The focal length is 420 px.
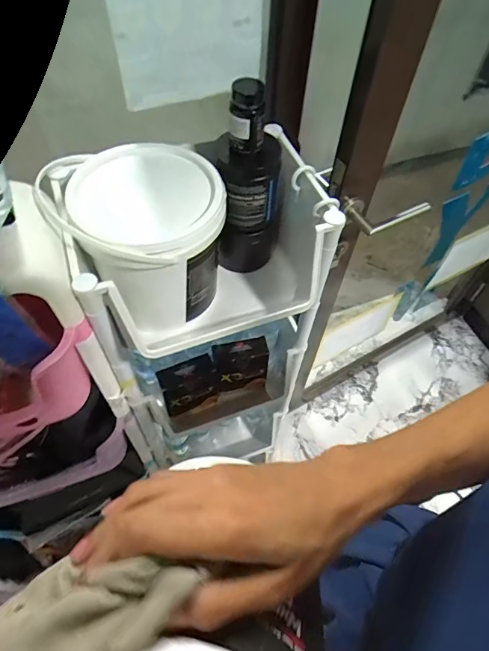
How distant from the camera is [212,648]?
217 millimetres

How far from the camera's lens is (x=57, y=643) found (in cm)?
21.5

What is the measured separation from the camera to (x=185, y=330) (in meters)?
0.658

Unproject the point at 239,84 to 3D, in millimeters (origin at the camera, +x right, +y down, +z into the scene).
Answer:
(-6, -300, 527)

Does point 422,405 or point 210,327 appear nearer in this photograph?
point 210,327

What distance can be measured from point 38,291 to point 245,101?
0.330m

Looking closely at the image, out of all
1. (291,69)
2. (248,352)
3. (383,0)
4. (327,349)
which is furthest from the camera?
(327,349)

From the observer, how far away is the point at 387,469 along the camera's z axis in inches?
11.68

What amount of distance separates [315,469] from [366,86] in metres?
0.575

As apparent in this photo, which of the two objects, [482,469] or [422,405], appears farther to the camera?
[422,405]

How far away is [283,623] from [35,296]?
36.8 cm

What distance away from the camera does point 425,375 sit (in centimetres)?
196.3

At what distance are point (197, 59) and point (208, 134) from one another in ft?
0.391

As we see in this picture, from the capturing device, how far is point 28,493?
795 mm

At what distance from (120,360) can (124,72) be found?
415 mm

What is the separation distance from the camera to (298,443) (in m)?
1.713

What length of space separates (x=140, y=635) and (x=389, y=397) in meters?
1.818

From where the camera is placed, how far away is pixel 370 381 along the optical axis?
1918 millimetres

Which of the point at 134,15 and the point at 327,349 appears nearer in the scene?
the point at 134,15

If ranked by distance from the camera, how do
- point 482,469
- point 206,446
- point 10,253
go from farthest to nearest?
point 206,446
point 10,253
point 482,469

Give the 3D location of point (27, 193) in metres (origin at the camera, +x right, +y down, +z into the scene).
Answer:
(-0.251, -0.153, 0.490)

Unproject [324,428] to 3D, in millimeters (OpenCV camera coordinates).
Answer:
(333, 429, 1769)

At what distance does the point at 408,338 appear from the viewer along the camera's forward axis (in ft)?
6.937
